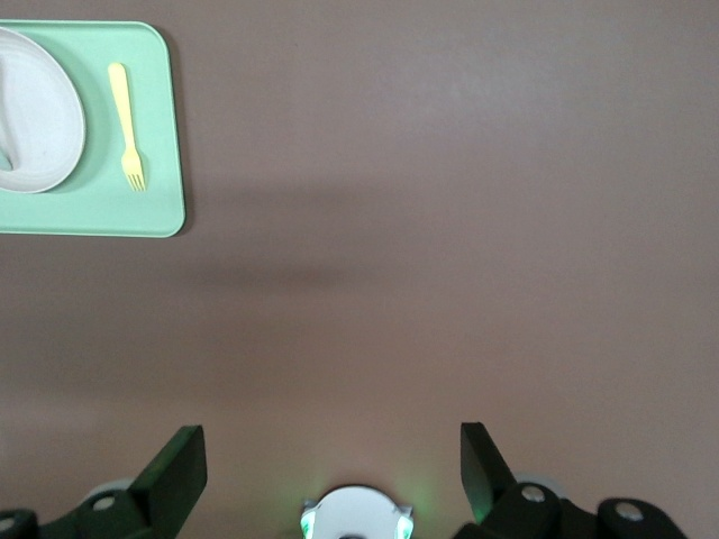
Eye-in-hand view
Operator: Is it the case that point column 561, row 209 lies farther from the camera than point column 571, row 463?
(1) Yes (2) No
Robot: 2
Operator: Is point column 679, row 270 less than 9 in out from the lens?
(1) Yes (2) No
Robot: 2
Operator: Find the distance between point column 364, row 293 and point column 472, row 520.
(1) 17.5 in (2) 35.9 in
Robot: 1
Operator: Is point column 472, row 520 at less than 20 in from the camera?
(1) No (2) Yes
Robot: 1
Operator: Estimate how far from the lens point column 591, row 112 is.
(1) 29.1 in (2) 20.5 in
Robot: 2
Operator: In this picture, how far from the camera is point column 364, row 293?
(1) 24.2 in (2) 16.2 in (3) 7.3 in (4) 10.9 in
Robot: 1
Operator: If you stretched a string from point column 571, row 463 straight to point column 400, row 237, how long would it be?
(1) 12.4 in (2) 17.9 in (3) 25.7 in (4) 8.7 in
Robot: 2
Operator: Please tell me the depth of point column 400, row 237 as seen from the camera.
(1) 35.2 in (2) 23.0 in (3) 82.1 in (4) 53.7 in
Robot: 2
